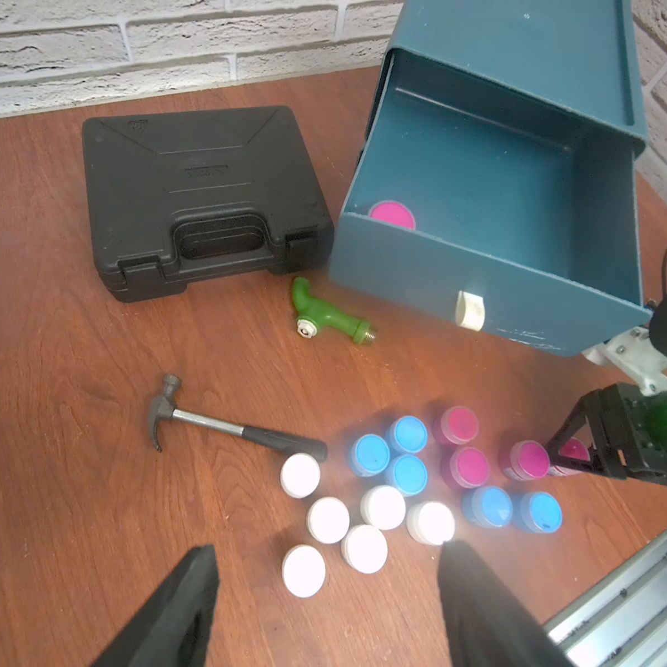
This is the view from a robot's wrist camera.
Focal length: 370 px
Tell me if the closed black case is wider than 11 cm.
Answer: yes
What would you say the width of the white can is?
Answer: 3.6 cm
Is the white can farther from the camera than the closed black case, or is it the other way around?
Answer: the closed black case
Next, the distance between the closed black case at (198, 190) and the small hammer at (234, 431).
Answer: 23.1 cm
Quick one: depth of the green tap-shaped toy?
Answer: 40.0 cm
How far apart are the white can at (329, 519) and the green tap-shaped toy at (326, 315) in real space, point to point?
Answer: 18.8 cm
